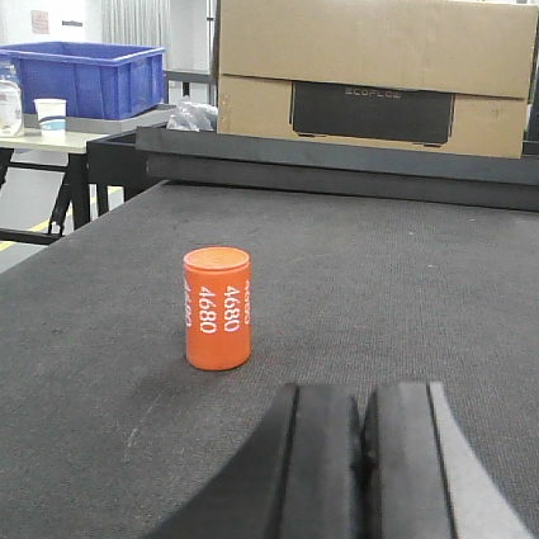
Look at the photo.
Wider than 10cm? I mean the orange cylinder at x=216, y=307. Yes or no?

no

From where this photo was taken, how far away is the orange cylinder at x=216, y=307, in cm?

Roughly 41.5cm.

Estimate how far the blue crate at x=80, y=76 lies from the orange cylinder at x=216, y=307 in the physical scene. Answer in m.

Looks like 1.212m.

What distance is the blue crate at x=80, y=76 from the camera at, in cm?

Roughly 142.2cm.

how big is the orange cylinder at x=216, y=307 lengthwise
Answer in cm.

Approximately 8.5cm.

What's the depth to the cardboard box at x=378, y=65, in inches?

It's about 35.1in away.

